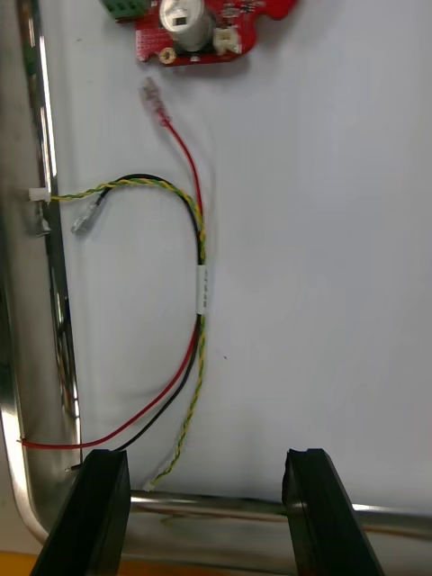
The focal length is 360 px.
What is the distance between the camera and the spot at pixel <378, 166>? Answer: Depth: 14.7 cm.
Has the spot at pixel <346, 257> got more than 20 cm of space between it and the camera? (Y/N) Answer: N
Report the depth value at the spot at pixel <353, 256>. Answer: 15.5 cm or so.
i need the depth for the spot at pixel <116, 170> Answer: Around 16.2 cm.
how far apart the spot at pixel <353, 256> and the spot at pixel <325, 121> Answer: Just about 5.8 cm.
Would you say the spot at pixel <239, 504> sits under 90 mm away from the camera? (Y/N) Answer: N
